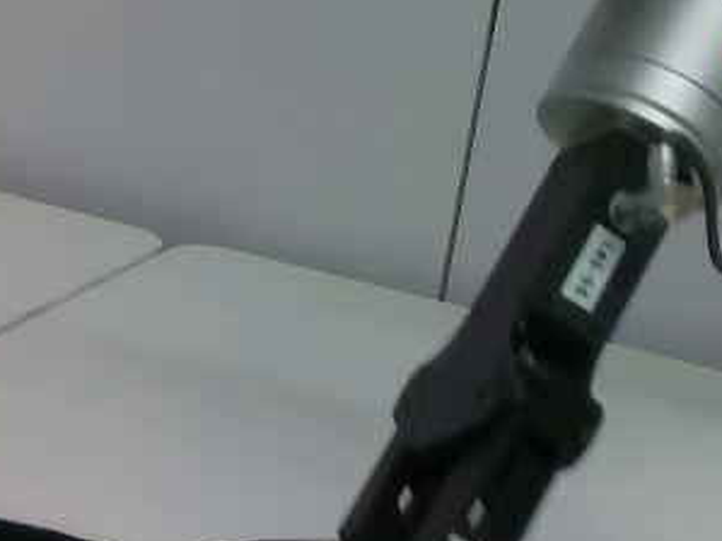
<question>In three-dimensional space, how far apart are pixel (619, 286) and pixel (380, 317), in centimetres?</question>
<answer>~43.6 cm</answer>
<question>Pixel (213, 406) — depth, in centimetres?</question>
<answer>~66.9 cm</answer>
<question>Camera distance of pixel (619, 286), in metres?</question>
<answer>~0.394 m</answer>
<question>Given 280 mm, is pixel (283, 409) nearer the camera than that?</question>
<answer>no</answer>
